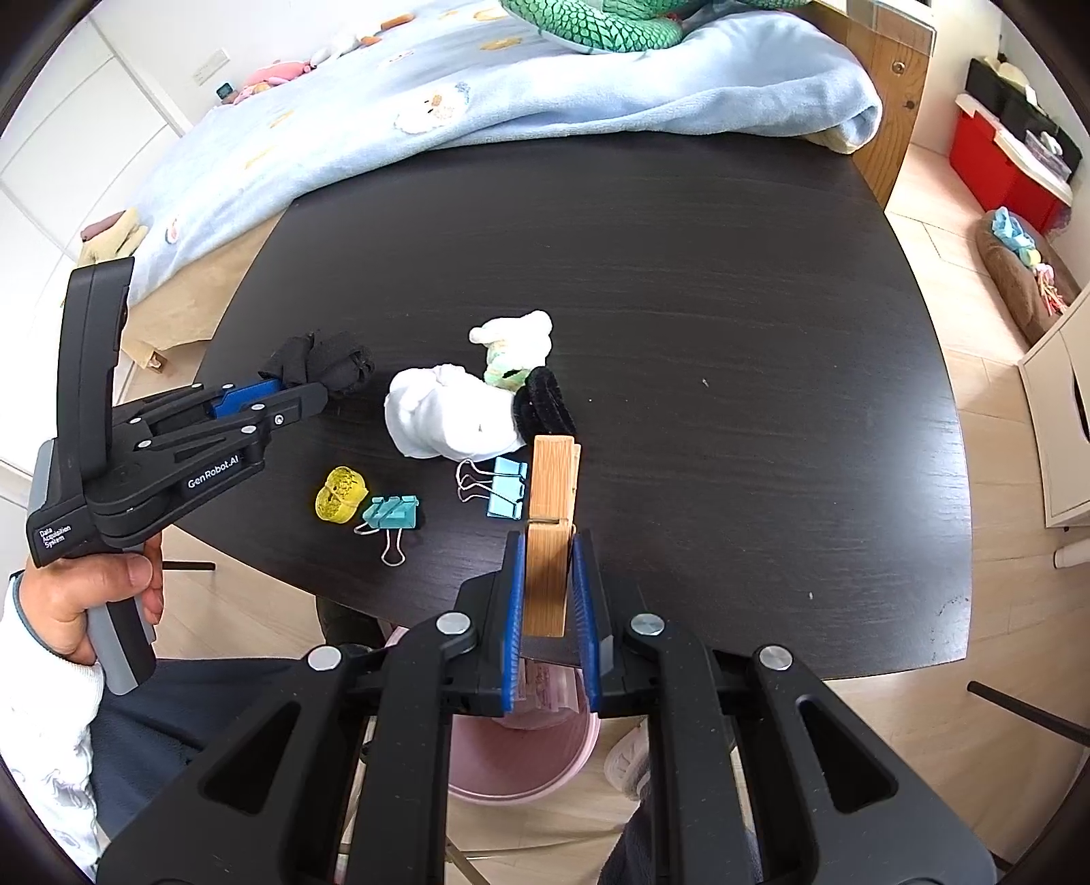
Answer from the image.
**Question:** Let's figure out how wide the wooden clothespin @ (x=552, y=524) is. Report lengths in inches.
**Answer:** 0.5 inches.

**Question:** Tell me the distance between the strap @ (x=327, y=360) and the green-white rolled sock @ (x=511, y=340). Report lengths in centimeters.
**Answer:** 10.5 centimeters.

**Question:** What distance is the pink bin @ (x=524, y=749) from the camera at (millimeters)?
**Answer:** 394 millimeters.

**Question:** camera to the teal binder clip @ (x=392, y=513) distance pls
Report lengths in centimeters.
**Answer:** 19.1 centimeters.

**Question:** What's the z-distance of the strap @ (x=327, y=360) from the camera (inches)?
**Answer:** 8.0 inches.

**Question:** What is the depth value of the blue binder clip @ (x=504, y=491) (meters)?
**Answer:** 0.181 meters.

